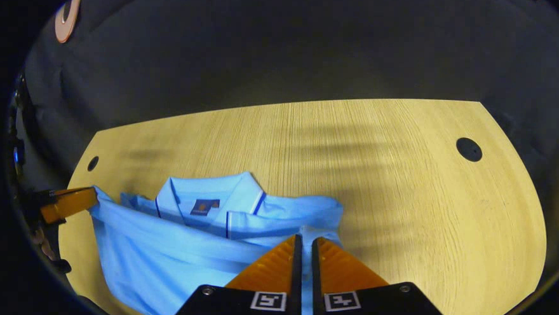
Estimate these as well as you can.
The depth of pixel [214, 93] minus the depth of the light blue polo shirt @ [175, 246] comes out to 0.141m.
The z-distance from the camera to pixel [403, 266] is 0.155m.
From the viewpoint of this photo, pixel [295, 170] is 0.267m away.
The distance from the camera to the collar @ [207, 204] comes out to 0.253m.
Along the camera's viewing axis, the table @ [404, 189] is 0.214m out.
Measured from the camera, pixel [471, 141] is 0.229m away.
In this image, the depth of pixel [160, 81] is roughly 0.306m.
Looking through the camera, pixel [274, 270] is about 0.099m away.
